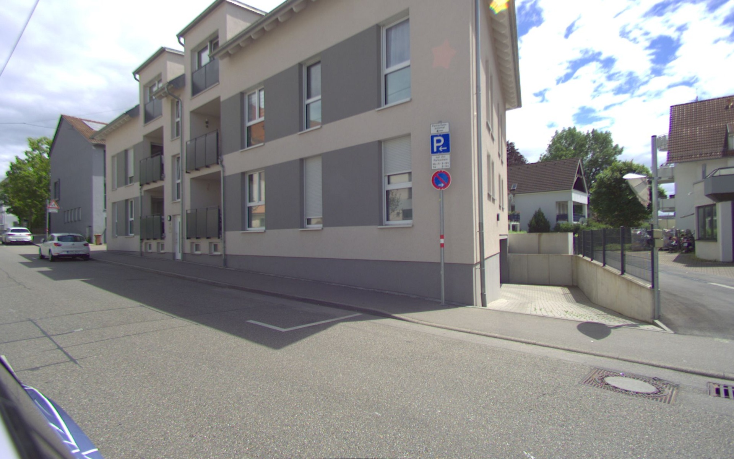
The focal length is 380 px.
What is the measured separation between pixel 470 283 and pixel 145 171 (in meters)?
19.1

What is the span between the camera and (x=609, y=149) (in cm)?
6194

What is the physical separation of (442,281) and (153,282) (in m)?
9.35

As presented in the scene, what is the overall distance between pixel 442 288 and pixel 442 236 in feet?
3.85

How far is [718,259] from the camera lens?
1711cm

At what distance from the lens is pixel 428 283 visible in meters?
8.62

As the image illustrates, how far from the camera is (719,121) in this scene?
3117cm

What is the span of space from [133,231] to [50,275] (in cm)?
851

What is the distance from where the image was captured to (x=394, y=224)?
9490 millimetres

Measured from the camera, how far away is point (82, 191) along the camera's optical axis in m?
37.3

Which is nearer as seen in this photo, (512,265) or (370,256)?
(370,256)

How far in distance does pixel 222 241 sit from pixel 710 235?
2218 centimetres

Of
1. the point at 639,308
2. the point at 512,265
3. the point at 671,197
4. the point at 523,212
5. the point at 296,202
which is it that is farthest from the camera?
the point at 523,212

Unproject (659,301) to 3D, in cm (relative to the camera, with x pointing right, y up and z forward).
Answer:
(507, -121, 649)

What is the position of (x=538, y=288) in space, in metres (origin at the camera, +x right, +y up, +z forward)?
(8.05, -2.64, 17.31)

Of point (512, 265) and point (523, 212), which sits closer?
point (512, 265)

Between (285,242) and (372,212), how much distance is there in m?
3.70

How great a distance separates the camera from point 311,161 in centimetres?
1162

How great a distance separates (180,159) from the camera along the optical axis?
60.5ft

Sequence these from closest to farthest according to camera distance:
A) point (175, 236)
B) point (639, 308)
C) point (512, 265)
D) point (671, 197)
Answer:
point (639, 308), point (175, 236), point (512, 265), point (671, 197)

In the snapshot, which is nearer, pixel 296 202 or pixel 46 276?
pixel 296 202

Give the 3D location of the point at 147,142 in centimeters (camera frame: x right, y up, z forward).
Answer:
(-1170, 457, 2090)

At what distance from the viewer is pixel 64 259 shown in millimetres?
21419
